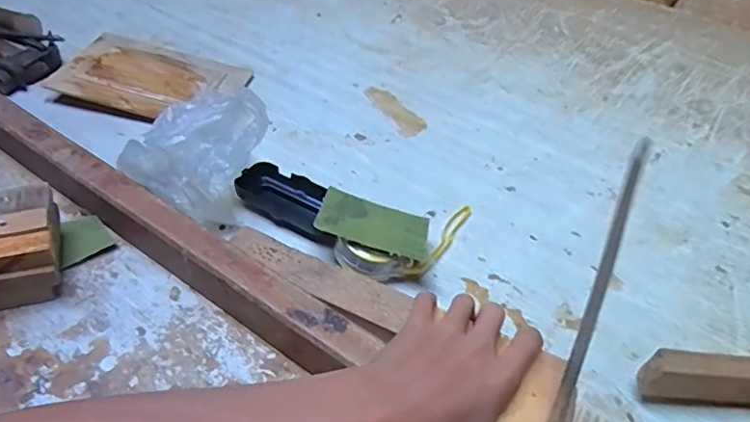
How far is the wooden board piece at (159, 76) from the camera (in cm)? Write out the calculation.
Edges: (40, 85), (252, 75)
Real size ≈ 27.0 cm
Apparent size = sqrt((252 - 40)^2 + (85 - 75)^2) = 212 px
Focal length ≈ 540 px
Distance from the camera = focal length * real size / apparent size = 540 * 27.0 / 212 = 68.8 cm
